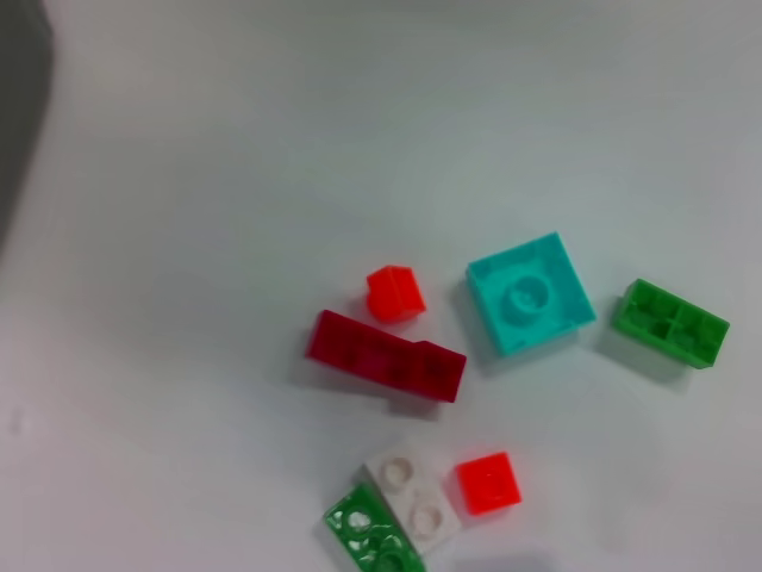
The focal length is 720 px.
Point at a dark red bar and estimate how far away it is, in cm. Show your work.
Pixel: (422, 368)
Opposite edges: (313, 334), (459, 380)
Span in the image = sqrt((459 - 313)**2 + (380 - 334)**2) = 153 px
True span ~ 4.8 cm
Depth = focal length * true span / span in the image = 720 * 4.8 / 153 = 22.6 cm
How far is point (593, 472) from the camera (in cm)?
22.9
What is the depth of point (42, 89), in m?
0.25
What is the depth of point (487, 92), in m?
0.26
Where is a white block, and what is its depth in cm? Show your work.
Pixel: (417, 499)
Opposite edges: (387, 450), (442, 540)
Span in the image = sqrt((442 - 387)**2 + (540 - 450)**2) = 105 px
True span ~ 3.1 cm
Depth = focal length * true span / span in the image = 720 * 3.1 / 105 = 21.3 cm
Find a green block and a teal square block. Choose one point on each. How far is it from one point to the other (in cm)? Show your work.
Green block: pixel (651, 315), depth ~ 23.5 cm
Teal square block: pixel (528, 291), depth ~ 23.6 cm
Difference in the image plane ~ 4.0 cm
Depth difference = 23.6 - 23.5 = 0.1 cm
Straight-line distance = sqrt(difference in the image plane**2 + depth difference**2) = sqrt(4.0**2 + 0.1**2) = 4.0 cm
